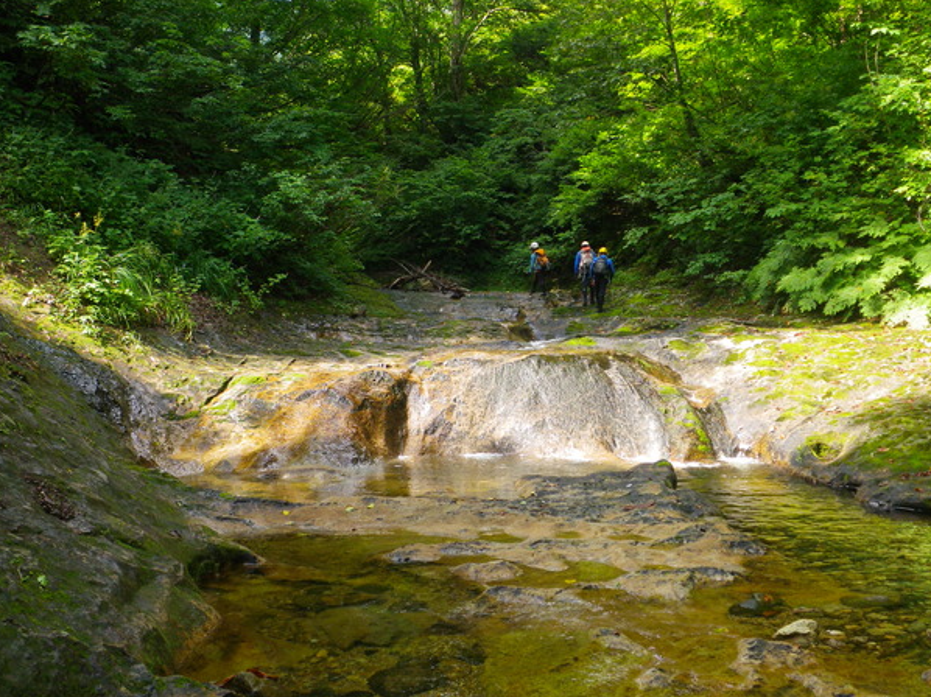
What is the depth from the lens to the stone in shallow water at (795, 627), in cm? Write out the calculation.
Edges: (774, 633), (818, 628)
Physical span across the view ≈ 23.4 cm
Span in the image = √((818 − 774)² + (633 − 628)²) = 44 px
Focal length ≈ 660 px
Distance = focal length × physical span / span in the image = 660 × 23.4 / 44 = 351.0 cm
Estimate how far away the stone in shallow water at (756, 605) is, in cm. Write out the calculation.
Edges: (730, 606), (783, 606)
Physical span across the view ≈ 31.4 cm
Span in the image = 783 − 730 = 53 px
Distance = focal length × physical span / span in the image = 660 × 31.4 / 53 = 391.0 cm
